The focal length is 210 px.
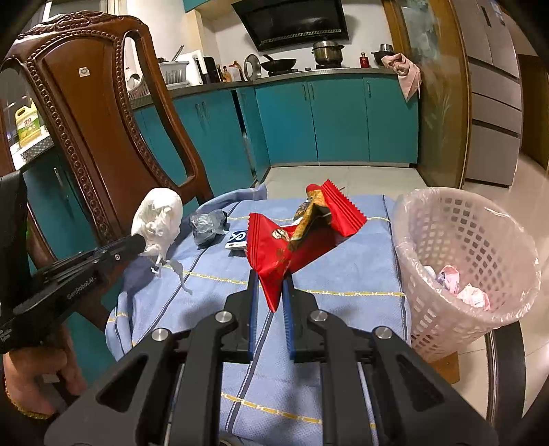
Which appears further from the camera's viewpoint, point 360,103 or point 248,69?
point 248,69

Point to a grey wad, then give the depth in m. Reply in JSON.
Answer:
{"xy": [209, 226], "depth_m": 0.376}

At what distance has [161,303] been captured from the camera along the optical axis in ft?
0.929

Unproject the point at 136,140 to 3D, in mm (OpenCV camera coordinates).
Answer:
(-251, -153, 313)

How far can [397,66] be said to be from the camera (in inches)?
37.71

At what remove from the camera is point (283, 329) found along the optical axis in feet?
0.716

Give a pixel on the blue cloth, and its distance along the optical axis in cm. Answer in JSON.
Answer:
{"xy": [342, 274], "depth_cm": 26.4}

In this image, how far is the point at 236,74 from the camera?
1.630 m

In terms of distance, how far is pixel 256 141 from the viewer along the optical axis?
1503 mm

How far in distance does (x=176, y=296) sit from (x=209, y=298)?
0.061 metres

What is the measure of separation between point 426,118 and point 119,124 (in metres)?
1.637

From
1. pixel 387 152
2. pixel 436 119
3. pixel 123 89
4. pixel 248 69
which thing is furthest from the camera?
pixel 248 69

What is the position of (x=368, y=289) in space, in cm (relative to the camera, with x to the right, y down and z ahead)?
(12.0, 8.3, 23.2)

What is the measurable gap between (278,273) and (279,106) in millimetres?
1645

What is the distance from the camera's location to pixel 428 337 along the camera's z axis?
7.90 inches

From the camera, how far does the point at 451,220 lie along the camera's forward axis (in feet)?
0.964

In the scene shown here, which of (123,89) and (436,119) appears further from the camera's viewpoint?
(436,119)

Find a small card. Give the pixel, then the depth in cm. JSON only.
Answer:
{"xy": [236, 239], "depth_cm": 34.7}

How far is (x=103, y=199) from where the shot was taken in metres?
0.253

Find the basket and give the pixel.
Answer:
(463,268)

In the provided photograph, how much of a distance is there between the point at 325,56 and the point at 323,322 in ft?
6.008
